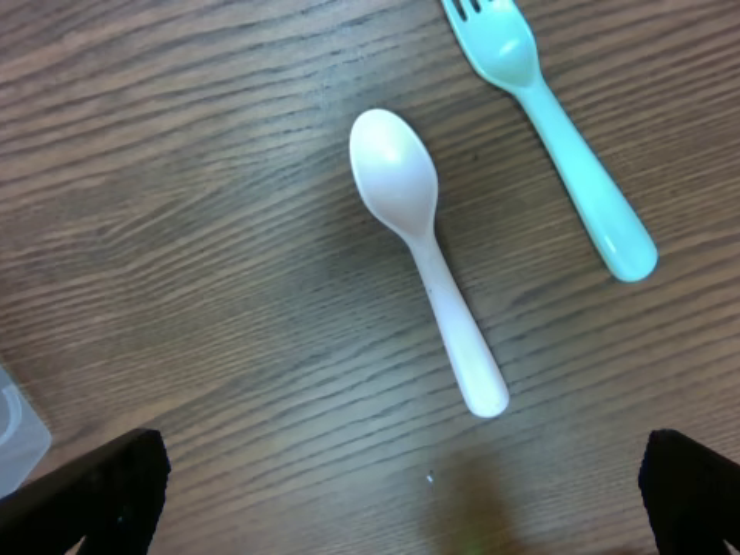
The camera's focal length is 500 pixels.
is the teal fork @ (491, 30) on the gripper's right side

Yep.

Determine whether the gripper is lined up with the white spoon @ (395, 176) to a tolerance of 0.01 metres.

Nope.

Along the line the hand is pointing, how far ahead of the fingertips does the white spoon @ (395, 176) lie?

Roughly 0.129 metres.

How far in front of the end effector tip, along its axis, is the teal fork @ (491, 30)?

Roughly 0.140 metres.

Homework: in the wrist camera image, how far above or below the gripper axis is the teal fork @ (491, 30)?

Up by 0.077 metres.

